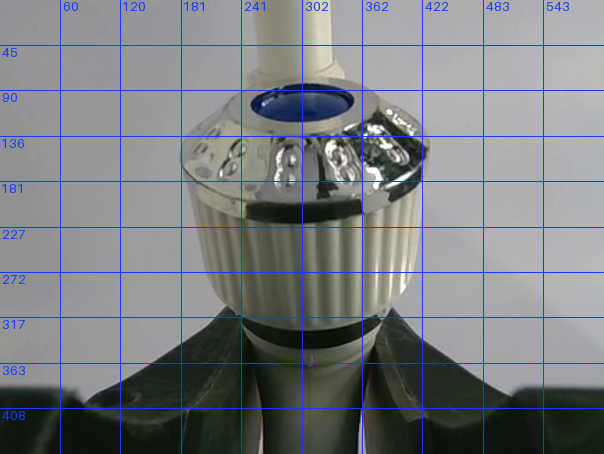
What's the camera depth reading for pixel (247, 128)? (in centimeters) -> About 8.4 cm.
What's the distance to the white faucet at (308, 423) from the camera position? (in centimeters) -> About 10.4 cm.
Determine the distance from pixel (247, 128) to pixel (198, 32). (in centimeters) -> About 42.4 cm.
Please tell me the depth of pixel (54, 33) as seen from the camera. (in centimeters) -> About 44.7 cm.
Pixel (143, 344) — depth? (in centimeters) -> About 50.4 cm.
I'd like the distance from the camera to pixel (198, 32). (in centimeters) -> About 47.1 cm.
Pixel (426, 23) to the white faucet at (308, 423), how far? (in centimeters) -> About 48.7 cm.
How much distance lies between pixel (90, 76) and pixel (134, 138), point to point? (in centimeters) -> About 6.1 cm.
